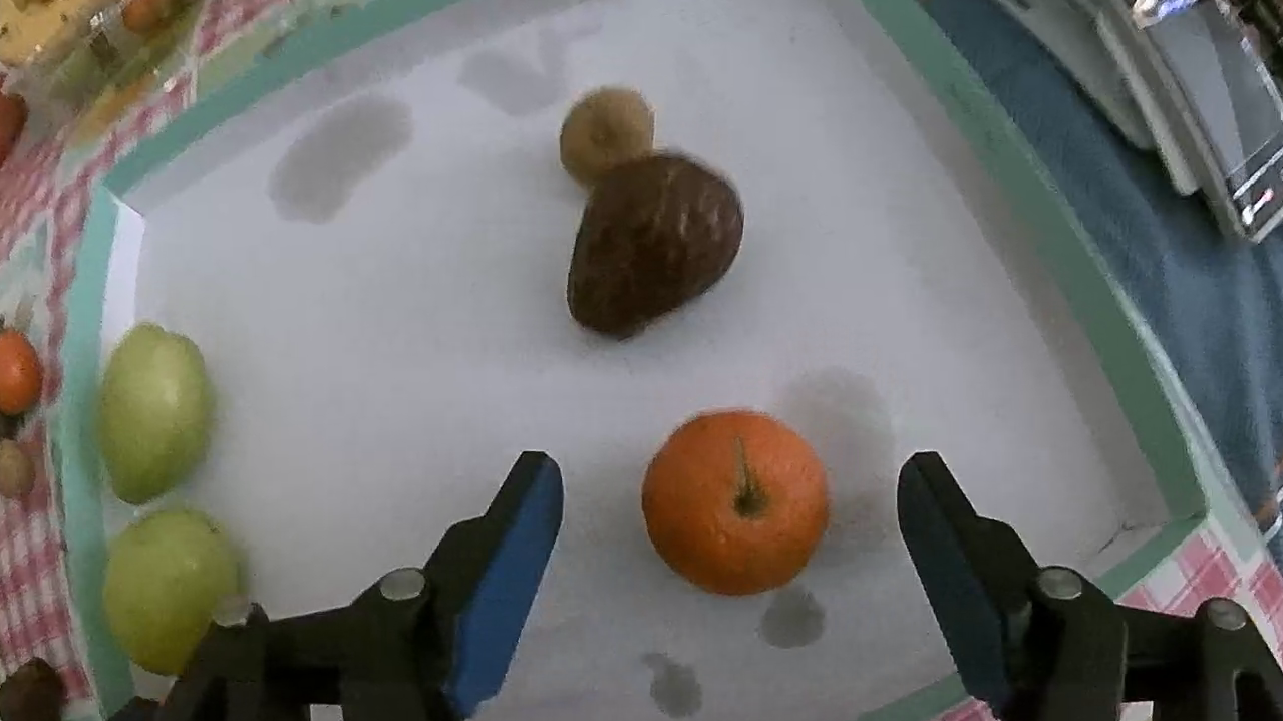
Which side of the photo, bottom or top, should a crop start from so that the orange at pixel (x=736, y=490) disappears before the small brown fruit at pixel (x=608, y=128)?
bottom
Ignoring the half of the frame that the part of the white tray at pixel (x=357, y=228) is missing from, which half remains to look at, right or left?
left
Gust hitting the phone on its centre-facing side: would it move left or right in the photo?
right
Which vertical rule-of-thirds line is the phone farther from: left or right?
left
